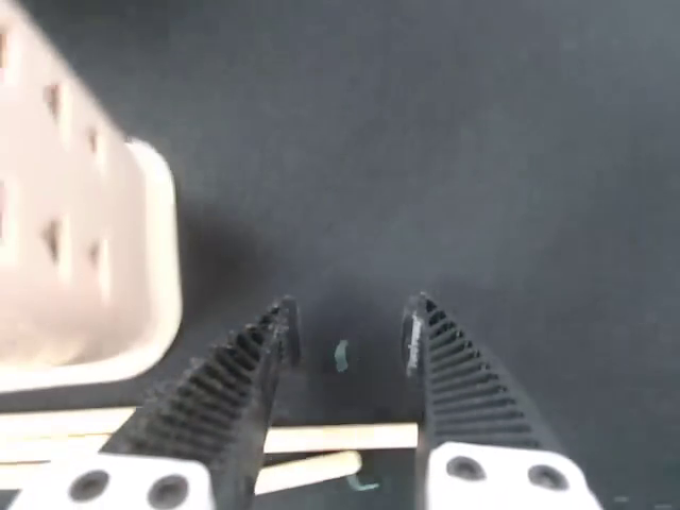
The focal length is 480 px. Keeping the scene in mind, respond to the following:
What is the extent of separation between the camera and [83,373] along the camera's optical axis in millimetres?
140

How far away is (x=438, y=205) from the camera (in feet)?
0.51

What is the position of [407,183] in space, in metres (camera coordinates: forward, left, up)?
(0.158, -0.024, 0.022)

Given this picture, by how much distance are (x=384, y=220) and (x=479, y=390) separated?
72 millimetres

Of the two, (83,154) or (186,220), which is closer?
(83,154)

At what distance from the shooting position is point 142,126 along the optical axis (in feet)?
0.53

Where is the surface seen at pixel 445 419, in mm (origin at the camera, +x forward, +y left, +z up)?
(88, -20, -31)

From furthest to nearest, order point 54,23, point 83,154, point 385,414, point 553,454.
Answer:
1. point 54,23
2. point 385,414
3. point 83,154
4. point 553,454

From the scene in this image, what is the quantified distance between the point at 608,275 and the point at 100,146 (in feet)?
0.50

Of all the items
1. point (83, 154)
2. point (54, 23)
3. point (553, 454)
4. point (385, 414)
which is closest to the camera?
point (553, 454)

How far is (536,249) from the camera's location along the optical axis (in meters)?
0.15

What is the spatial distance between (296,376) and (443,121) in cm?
9.6

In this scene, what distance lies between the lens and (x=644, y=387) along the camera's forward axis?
14.5 cm

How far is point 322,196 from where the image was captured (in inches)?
6.15

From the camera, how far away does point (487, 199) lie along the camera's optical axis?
157mm

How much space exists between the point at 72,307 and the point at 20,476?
7.3 cm

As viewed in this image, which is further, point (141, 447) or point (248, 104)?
point (248, 104)

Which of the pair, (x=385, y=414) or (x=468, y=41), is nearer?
(x=385, y=414)

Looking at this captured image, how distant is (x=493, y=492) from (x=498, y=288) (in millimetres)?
88

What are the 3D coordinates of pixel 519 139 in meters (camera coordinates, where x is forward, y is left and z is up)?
(0.162, -0.062, 0.037)

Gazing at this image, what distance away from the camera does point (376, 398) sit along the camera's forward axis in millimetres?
143

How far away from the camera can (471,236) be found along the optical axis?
0.15 metres
